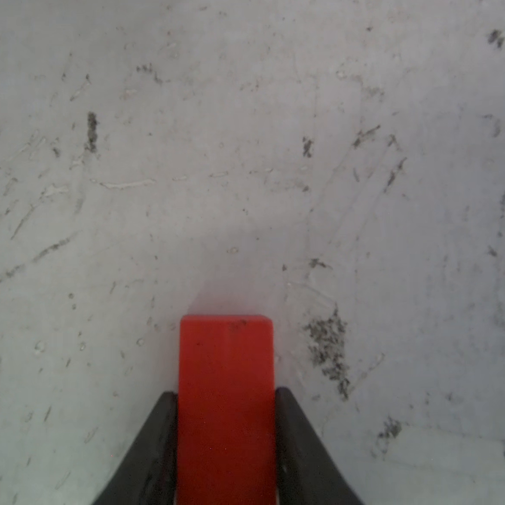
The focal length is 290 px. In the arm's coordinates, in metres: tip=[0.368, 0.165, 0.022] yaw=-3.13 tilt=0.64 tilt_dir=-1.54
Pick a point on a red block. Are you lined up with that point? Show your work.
Red block: pixel (226, 450)
Going straight down, the gripper lands at: (219, 404)
Offset right in the image ≈ 0.002 m
Offset up in the image ≈ -0.009 m
Image right, in the arm's axes = (cos(yaw), sin(yaw)) = (cos(-3.13), sin(-3.13)) = (-1.000, -0.012)
Image up, in the arm's axes = (-sin(yaw), cos(yaw)) = (0.012, -1.000)
Move = offset right × image right + offset up × image up = 0.002 × (-1.000, -0.012) + (-0.009) × (0.012, -1.000) = (-0.002, 0.009) m
Goal = tip + move = (0.368, 0.165) + (-0.002, 0.009) = (0.366, 0.174) m
Length of the move = √((-0.002)² + 0.009²) = 0.009 m
Lined up (within 0.02 m)? 0.009 < 0.02, so yes
